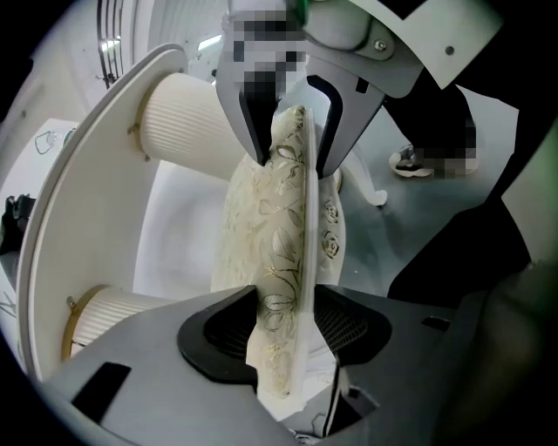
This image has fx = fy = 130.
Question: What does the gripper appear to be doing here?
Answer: gripping a padded furniture piece

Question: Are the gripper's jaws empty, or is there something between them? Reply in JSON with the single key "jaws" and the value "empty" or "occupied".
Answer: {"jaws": "occupied"}

Question: 6.1 cm — is the cushion at pixel (277, 226) closer than that to the camera?
Answer: no

Question: distance between the cushion at pixel (277, 226) and the point at (333, 330) in cm? Round it. Number only.
Answer: 8

Question: Give the 3D distance separating the point at (214, 136) and the point at (259, 300). Answer in cm. Round it. Number only.
Answer: 38

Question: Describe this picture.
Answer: A grey gripper with black pads is around a padded piece with a floral pattern, next to white furniture with ribbed columns, while a person's leg and shoe show in the background.

